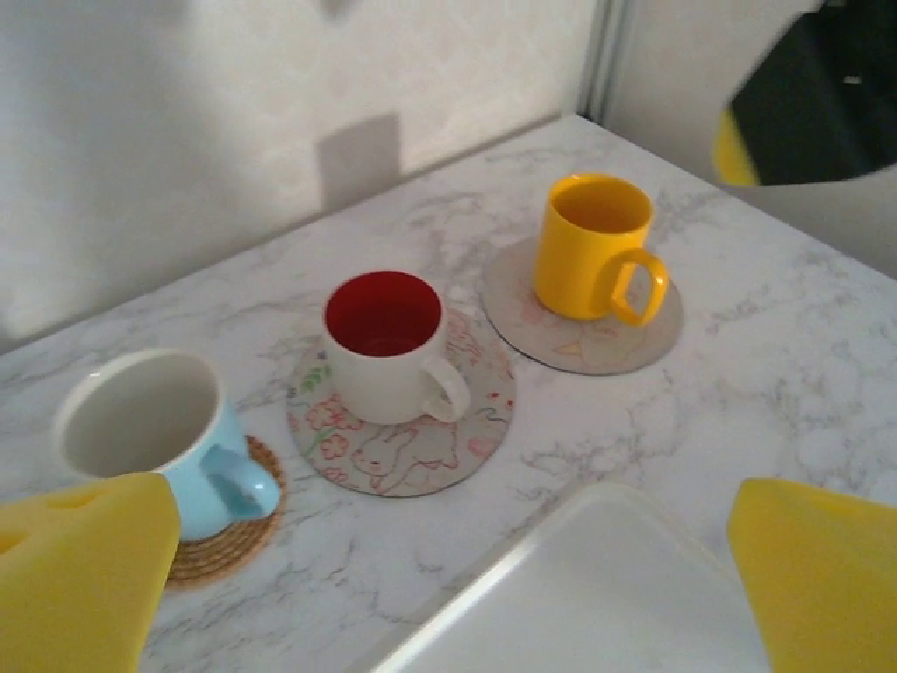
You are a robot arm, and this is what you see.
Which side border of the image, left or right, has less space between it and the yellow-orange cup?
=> right
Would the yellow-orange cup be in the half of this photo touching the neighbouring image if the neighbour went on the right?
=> yes
